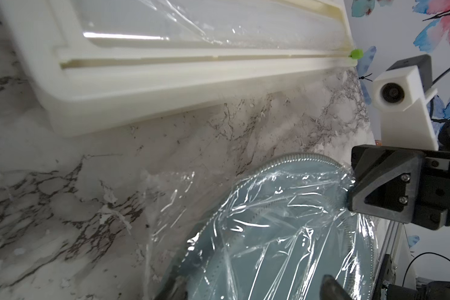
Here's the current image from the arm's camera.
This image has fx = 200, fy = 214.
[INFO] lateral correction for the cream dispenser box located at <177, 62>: left
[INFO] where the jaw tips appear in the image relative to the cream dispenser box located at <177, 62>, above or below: below
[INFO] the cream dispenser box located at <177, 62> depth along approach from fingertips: 5.4 centimeters
